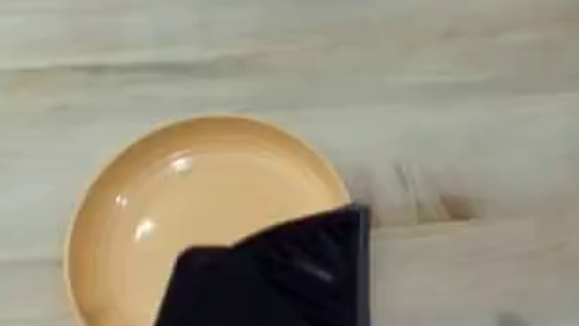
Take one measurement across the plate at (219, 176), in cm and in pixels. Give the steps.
Actual size ≈ 17.2 cm
Edge pixels: (73, 305), (288, 135)
Size in the image = √((288 - 73)² + (305 - 135)²) = 274 px
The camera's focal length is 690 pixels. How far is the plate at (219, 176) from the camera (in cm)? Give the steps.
Distance from the camera = focal length · actual size / size in the image = 690 · 17.2 / 274 = 43.3 cm
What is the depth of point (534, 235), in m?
0.468
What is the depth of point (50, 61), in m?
0.493
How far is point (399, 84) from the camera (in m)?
0.505
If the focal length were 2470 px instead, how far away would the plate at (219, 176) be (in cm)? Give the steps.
Distance from the camera = focal length · actual size / size in the image = 2470 · 17.2 / 274 = 155.1 cm
